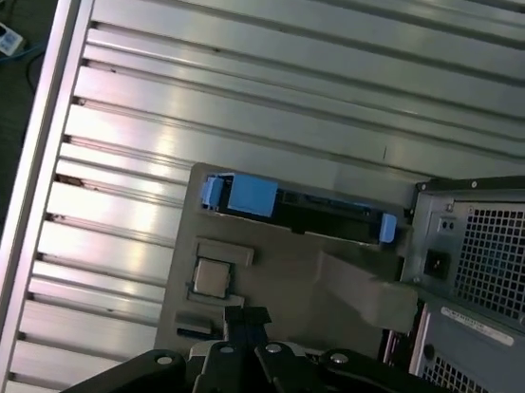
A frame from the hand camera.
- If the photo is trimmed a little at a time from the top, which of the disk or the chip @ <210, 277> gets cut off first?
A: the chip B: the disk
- B: the disk
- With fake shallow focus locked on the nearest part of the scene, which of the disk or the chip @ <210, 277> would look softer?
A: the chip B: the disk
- A: the chip
